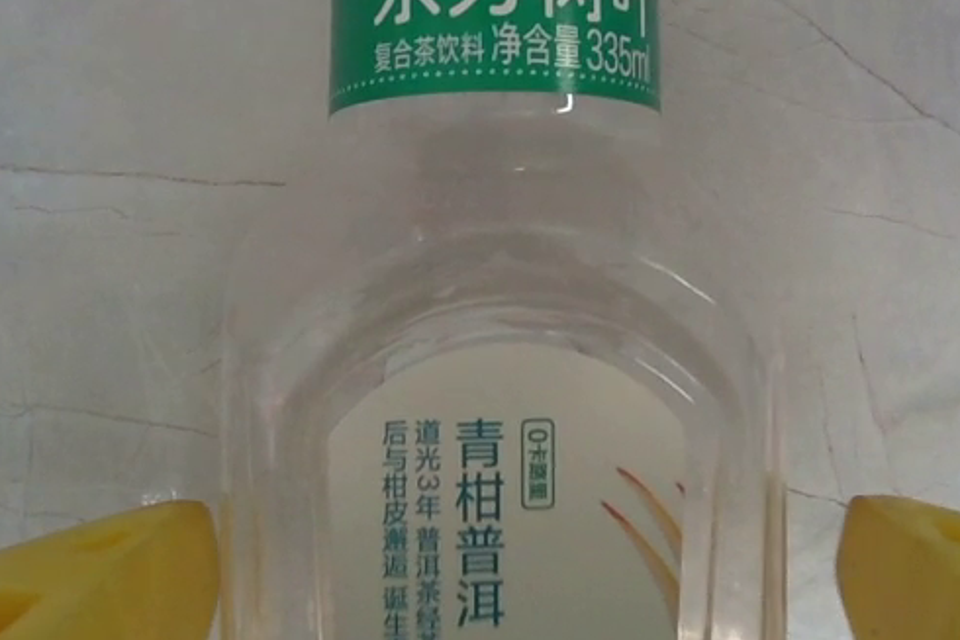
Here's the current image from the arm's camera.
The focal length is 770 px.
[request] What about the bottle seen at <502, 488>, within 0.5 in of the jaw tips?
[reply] No.
